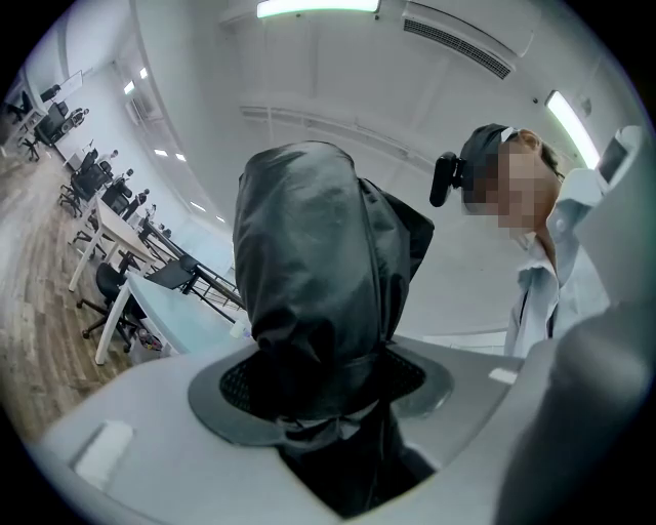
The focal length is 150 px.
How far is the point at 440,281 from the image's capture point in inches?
153.79

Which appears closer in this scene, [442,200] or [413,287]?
[442,200]

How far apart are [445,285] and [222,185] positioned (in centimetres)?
626.2

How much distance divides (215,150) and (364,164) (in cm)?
285.3

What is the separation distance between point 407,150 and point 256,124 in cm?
289.1

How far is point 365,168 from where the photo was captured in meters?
2.473

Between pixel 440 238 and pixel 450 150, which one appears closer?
pixel 450 150

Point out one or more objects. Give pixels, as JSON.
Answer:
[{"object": "umbrella", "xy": [313, 266]}]

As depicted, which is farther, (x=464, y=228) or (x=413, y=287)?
(x=413, y=287)

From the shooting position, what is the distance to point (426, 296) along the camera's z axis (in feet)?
14.074

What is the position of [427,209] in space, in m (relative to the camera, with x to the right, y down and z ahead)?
(1.970, -0.946, 2.567)

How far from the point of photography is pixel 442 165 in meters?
0.234

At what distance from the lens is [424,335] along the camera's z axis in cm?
406.9

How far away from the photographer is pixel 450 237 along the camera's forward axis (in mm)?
2760

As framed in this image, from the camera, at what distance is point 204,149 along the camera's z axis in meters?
2.074

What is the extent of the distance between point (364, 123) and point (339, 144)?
624 millimetres

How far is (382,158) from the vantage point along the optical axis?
2118 mm

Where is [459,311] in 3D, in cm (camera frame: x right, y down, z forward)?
(348.5, 134.9, 314.4)
